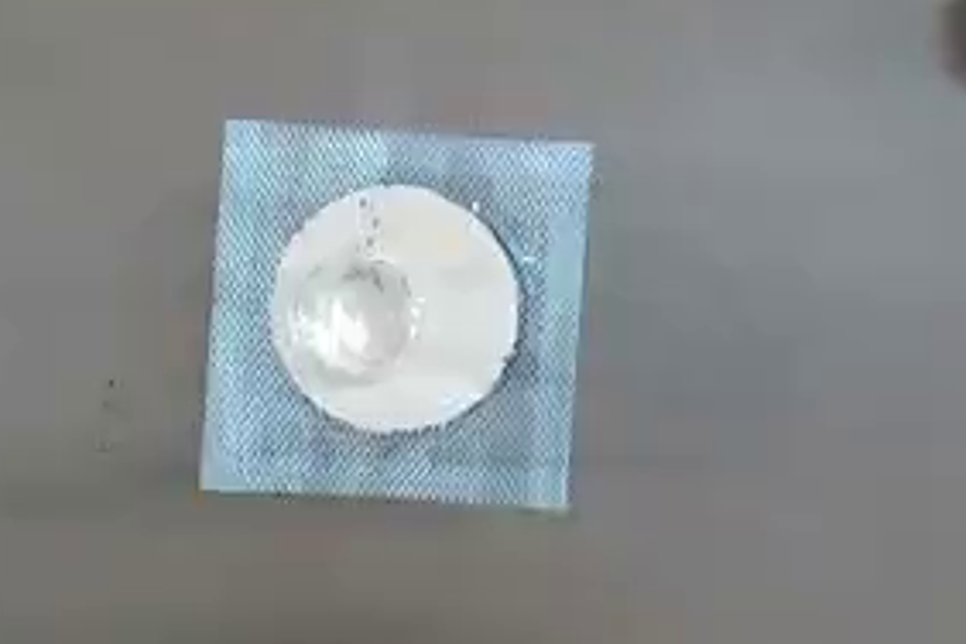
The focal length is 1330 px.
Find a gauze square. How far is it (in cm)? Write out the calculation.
Location: (268, 443)
Endpoints: (215, 304), (581, 328)
Span in pixels = sqrt((581 - 215)^2 + (328 - 304)^2) = 367 px
True span: about 12.5 cm
Distance = focal length * true span / span in pixels = 1330 * 12.5 / 367 = 45.3 cm
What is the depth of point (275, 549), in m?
0.588
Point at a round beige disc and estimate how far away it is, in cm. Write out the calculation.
Location: (399, 286)
Endpoints: (272, 310), (518, 310)
Span in pixels = 518 - 272 = 246 px
True span: about 8.2 cm
Distance = focal length * true span / span in pixels = 1330 * 8.2 / 246 = 44.3 cm
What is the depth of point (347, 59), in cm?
56.6
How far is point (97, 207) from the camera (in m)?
0.577
